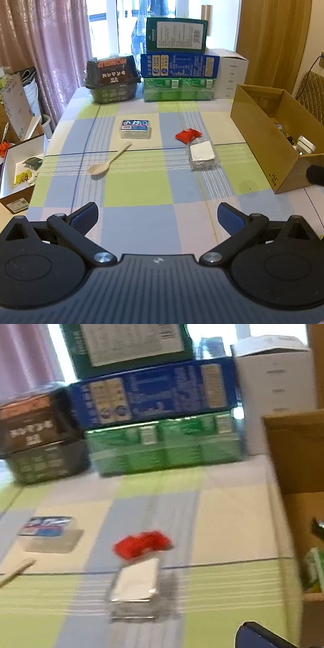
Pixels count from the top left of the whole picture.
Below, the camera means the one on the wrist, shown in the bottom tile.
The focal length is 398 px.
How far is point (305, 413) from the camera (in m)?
0.453
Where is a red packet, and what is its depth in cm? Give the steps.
Pixel: (141, 545)
Opposite edges: (115, 554), (167, 536)
Span in the image = √((167 − 115)² + (554 − 536)²) = 55 px
Physical span ≈ 7.1 cm
Depth = focal length × physical span ÷ span in the image = 398 × 7.1 ÷ 55 = 51.4 cm
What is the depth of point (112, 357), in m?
0.590
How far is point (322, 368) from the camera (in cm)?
68.1
